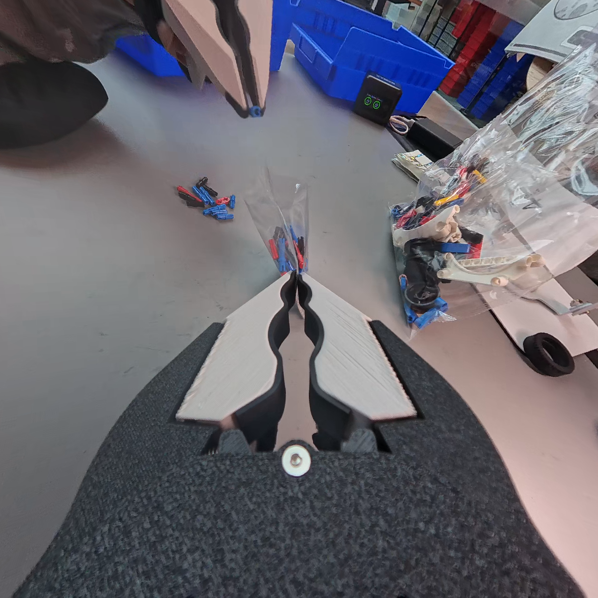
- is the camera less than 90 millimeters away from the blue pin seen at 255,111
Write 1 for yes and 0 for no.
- 0
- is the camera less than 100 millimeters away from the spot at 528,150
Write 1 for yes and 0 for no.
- 0
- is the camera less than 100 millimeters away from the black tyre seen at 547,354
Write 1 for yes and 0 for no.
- 0
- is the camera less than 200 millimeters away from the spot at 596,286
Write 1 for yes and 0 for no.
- 0
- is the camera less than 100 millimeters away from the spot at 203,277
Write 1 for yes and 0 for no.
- 0
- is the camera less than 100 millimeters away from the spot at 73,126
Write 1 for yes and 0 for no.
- 0
